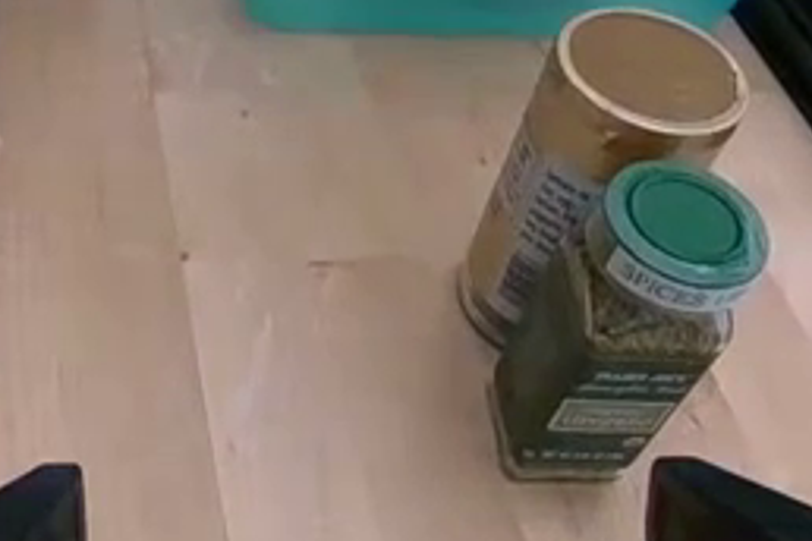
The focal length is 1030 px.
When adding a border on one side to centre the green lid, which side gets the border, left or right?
Right.
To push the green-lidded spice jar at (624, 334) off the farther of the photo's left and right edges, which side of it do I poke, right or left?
Right.
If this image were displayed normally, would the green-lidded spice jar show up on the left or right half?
Right.
